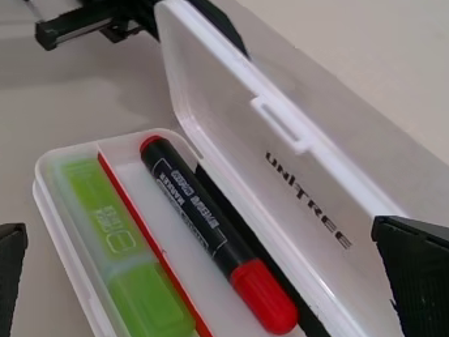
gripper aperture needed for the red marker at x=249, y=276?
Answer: 1.6 centimetres
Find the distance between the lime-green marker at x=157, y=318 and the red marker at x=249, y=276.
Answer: 4.8 centimetres
